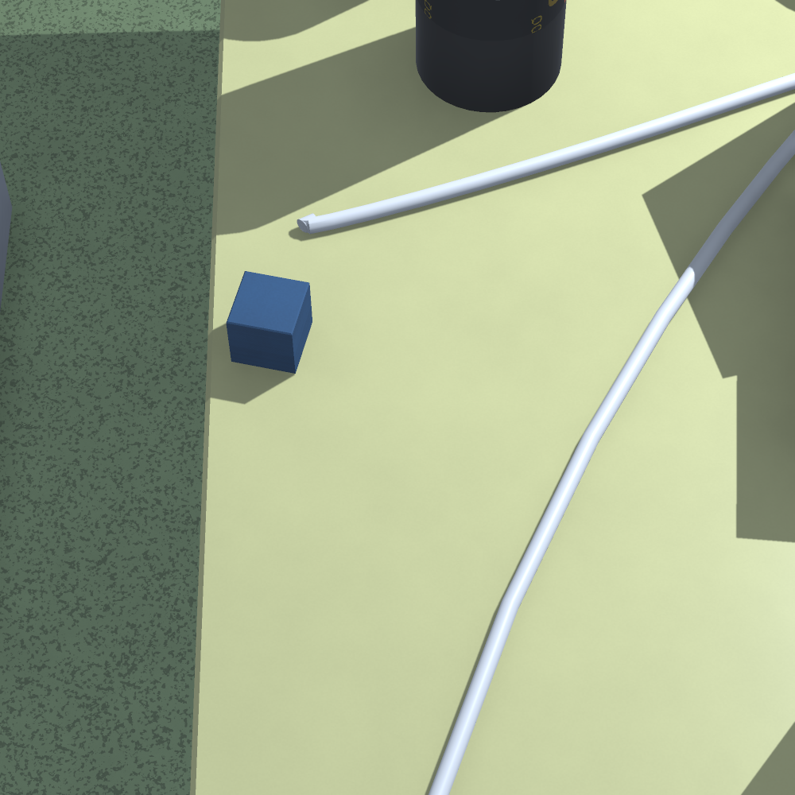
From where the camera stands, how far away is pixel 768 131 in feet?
2.590

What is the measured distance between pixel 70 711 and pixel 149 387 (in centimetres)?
29.6

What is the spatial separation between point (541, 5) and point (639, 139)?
0.223 ft

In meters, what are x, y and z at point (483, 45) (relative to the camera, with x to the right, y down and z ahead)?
(0.033, -0.136, 0.767)

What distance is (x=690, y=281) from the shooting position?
739mm

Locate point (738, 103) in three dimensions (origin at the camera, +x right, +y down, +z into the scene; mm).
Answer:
(136, -118, 792)

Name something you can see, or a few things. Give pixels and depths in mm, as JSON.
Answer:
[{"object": "cube", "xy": [269, 322], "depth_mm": 707}]

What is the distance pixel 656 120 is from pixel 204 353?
913mm

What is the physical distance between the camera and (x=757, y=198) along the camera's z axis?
0.764 m

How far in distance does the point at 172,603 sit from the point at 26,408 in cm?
22.5

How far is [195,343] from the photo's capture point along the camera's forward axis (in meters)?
1.662

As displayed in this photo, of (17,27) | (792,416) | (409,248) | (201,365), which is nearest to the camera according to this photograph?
(792,416)

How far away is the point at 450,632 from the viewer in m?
0.662

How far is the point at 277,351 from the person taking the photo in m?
0.714

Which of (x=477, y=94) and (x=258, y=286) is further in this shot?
(x=477, y=94)

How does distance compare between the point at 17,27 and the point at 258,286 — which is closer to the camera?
the point at 258,286

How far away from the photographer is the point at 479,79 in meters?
0.782

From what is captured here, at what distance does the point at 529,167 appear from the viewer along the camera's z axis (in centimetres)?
77.3
